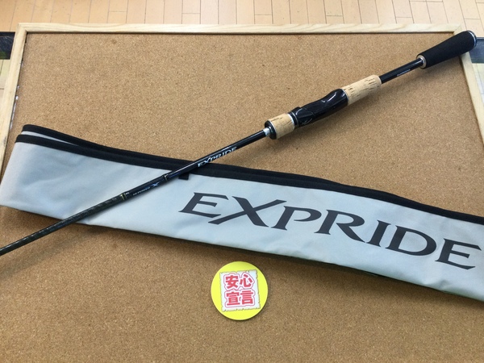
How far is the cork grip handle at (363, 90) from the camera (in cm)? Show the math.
Opposite edges: (346, 96), (380, 80)
True size ≈ 4.7 cm
Size in pixels = √((380 - 346)² + (96 - 80)²) = 38 px
Focal length ≈ 430 px
Depth = focal length × true size / size in pixels = 430 × 4.7 / 38 = 53.2 cm
